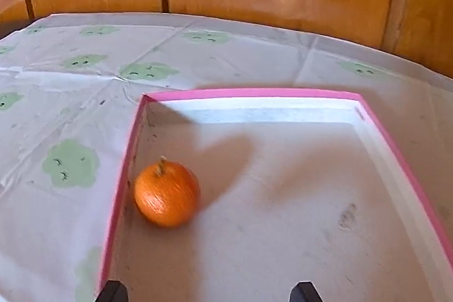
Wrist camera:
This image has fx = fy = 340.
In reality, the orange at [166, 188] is 3.9 centimetres wide.
